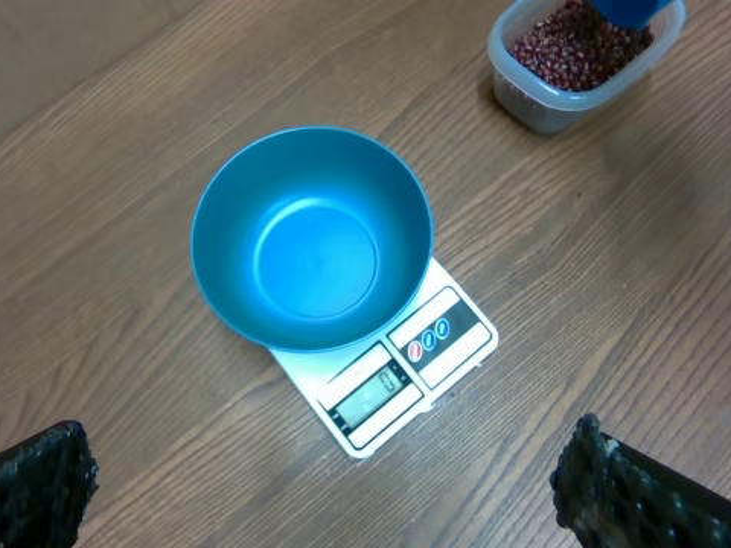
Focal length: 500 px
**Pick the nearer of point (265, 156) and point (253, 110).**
Point (265, 156).

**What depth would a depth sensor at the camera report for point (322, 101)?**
Around 495 mm.

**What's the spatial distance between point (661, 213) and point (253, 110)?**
Around 393 mm.

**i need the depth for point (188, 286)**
Around 432 mm.

